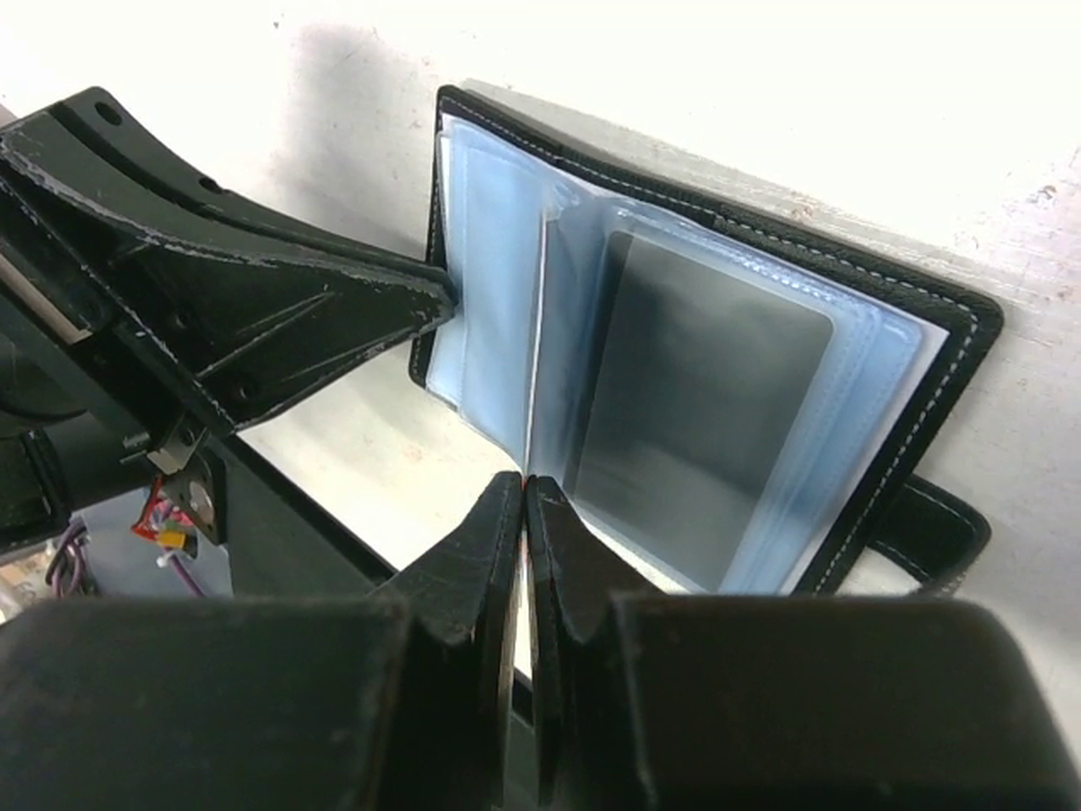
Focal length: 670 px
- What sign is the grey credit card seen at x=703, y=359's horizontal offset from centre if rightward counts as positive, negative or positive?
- positive
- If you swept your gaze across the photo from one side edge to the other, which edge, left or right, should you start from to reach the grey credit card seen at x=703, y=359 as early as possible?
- right
